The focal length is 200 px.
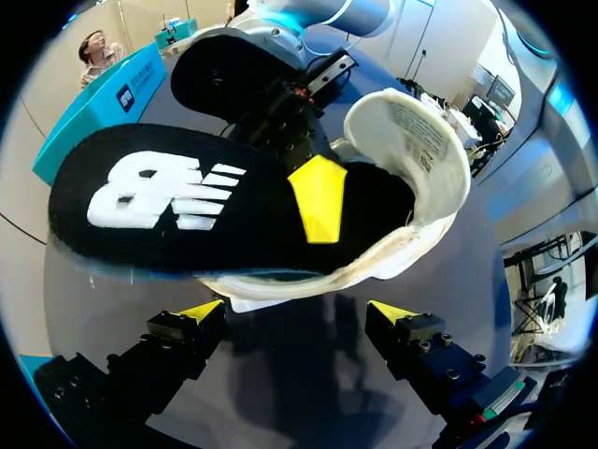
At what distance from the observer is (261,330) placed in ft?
0.55

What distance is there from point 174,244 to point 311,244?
60 millimetres

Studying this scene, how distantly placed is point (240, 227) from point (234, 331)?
0.14 meters

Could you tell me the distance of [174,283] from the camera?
177 millimetres

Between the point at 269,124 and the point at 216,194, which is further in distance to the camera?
the point at 269,124

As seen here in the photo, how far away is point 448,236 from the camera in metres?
0.21

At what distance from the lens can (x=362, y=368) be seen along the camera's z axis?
0.512 feet

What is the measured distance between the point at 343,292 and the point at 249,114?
0.18 meters

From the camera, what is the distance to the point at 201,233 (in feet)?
0.20

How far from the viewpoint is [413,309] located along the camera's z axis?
179mm

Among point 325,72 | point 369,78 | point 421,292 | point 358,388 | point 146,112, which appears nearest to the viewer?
point 325,72

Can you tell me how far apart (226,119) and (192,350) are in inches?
5.96

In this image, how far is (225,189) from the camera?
0.233 ft

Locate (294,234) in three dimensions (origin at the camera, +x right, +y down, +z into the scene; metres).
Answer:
(-0.001, 0.002, 0.087)

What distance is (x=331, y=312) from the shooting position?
0.581ft

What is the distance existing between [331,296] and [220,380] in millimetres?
144

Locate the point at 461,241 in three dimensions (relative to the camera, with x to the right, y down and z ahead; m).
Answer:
(0.233, 0.018, 0.210)

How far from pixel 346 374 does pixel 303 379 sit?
4.3 centimetres

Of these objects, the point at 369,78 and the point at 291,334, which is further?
the point at 369,78

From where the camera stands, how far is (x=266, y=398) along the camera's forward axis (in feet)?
0.46

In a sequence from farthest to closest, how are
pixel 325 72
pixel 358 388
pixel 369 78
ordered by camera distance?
pixel 369 78
pixel 358 388
pixel 325 72

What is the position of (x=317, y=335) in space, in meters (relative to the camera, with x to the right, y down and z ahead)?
(0.019, 0.101, 0.169)

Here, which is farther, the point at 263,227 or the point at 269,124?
the point at 269,124
